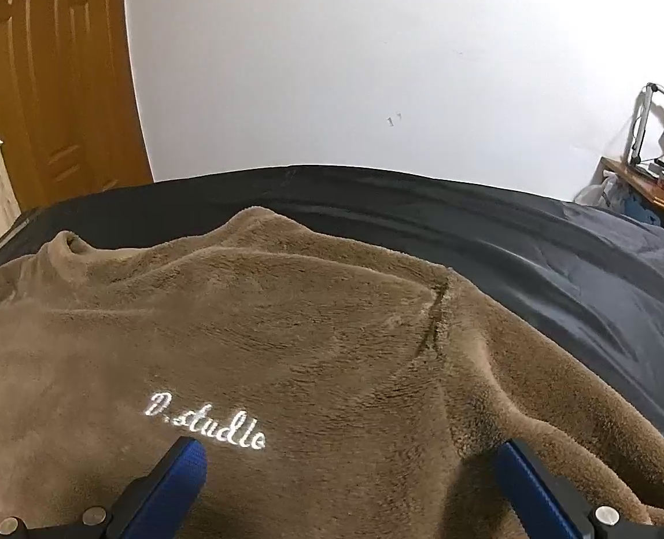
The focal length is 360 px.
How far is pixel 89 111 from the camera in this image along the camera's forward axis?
1.215 meters

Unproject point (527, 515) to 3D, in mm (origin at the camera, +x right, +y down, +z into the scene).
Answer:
(58, 70, 74)

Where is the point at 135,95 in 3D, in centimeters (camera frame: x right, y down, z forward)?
(-98.4, -92.3, 144.8)

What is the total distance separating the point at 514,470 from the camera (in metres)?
0.089

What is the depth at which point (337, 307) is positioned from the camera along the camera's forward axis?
0.187 metres

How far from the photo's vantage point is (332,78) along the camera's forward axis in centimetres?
131.9

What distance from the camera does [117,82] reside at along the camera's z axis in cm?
132.5

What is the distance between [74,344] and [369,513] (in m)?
0.214

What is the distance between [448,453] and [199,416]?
0.114 meters

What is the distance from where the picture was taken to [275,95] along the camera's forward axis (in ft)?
4.574

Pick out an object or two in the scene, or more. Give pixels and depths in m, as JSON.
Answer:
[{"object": "dark sheet", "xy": [607, 286], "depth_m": 0.232}]

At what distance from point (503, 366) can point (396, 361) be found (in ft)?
0.167

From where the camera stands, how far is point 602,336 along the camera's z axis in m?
0.186

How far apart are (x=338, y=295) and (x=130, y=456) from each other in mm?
137

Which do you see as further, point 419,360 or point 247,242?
point 247,242

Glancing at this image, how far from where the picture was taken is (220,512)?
111mm

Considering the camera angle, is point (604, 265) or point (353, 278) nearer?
point (353, 278)

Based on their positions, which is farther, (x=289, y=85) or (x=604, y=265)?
(x=289, y=85)
